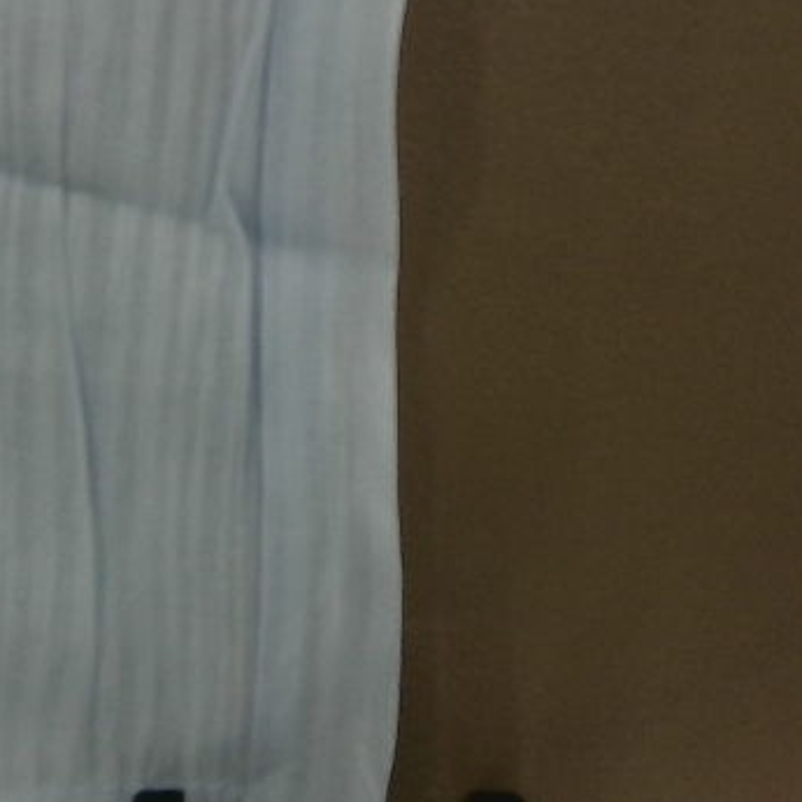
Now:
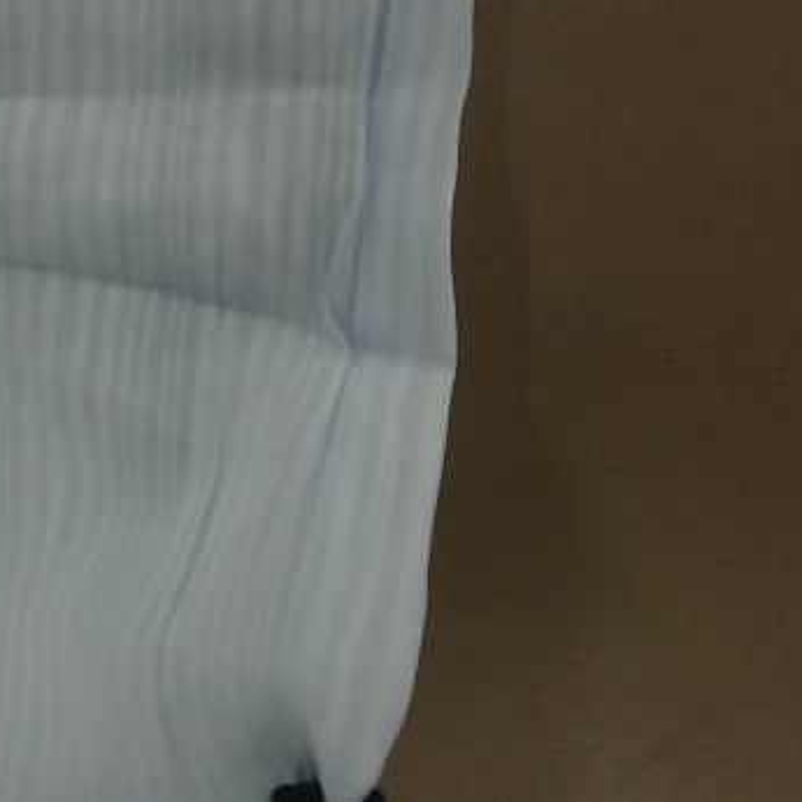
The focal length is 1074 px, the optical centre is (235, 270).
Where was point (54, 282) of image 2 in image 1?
out of view
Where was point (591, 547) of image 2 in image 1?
[567, 524]
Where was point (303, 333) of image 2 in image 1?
[184, 220]
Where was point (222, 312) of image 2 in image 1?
[69, 191]
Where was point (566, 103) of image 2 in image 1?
out of view
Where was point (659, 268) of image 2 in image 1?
[677, 143]
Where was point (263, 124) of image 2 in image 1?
out of view
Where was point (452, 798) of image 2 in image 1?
out of view
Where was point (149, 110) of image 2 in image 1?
out of view
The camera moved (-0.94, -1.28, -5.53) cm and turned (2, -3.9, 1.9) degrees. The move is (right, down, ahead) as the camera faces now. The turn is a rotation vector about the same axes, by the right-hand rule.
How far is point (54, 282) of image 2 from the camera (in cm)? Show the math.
Match in image 1: out of view, so can't triangulate
Depth by eye ~ 19.5 cm
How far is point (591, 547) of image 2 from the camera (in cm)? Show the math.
Match in image 1: (567, 524)
Lens distortion: small
With the camera's turn undone = (567, 524) rotated by (-2, 3.9, -1.9) degrees = (662, 558)
Parallax in x = 662 - 591 = 71 px
Pixels from centre = 662 - 235 = 427 px
Depth = (focal length * move right - pixels from centre * move ahead) / parallax = (1074 * (-0.94) - 427 * (-5.53)) / 71 = (-1009.56 - (-2361.31)) / 71 = 1351.75 / 71 = 19.0 cm
